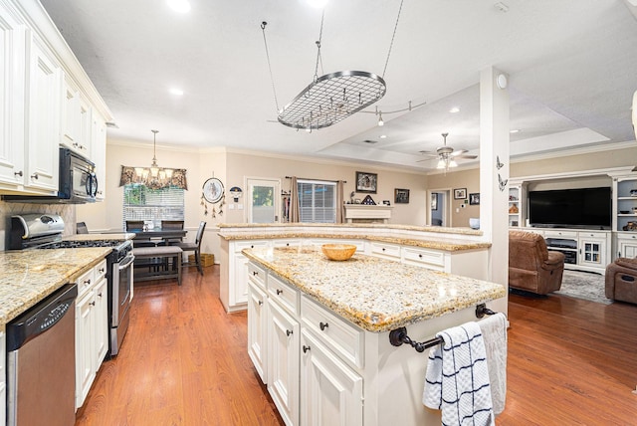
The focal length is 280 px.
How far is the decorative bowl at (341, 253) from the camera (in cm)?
177.1
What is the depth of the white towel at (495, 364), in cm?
106.4
